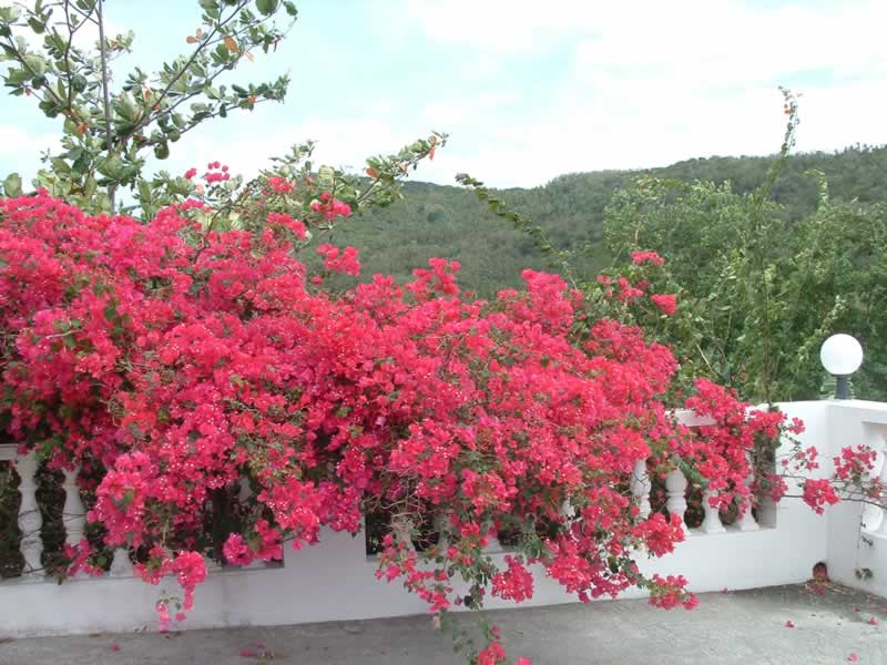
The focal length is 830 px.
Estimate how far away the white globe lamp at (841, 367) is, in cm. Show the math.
Opposite edges: (841, 333), (841, 399)
Physical size ≈ 35.9 cm
Apparent size = 399 - 333 = 66 px
Depth = focal length × physical size / apparent size = 830 × 35.9 / 66 = 451.5 cm
